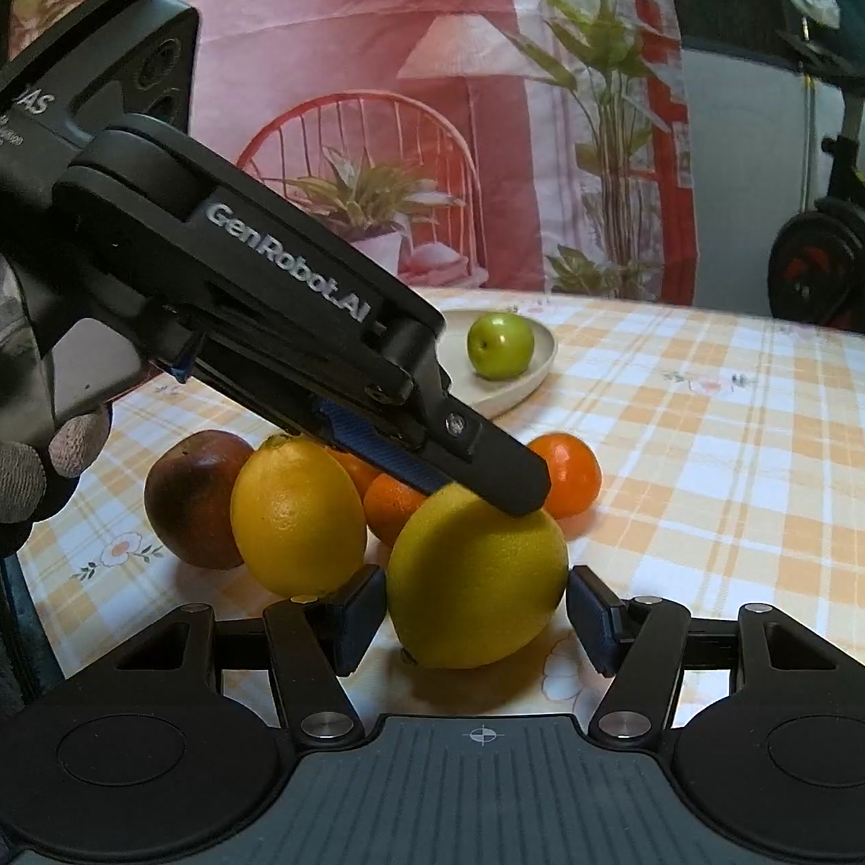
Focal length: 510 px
the depth move for the plate seen at (x=491, y=398) to reach the small brown fruit seen at (x=189, y=484), relative to the camera, is closer
toward the large yellow lemon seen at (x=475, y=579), the camera-relative depth direction for the small brown fruit seen at (x=189, y=484): closer
toward the orange checked cloth seen at (x=855, y=484), the camera-relative depth direction for the large yellow lemon: farther
Vertical direction in the photo, the large yellow lemon to the plate seen at (x=491, y=398): up.
If the robot picked up the small brown fruit seen at (x=189, y=484), it would carry it to the large yellow lemon by moving it to the right in the frame.
The plate seen at (x=491, y=398), when compared with the small brown fruit seen at (x=189, y=484) in the photo, sits on the right.
Carrying the small brown fruit seen at (x=189, y=484) to the orange checked cloth seen at (x=855, y=484) means a horizontal move to the right in the frame.
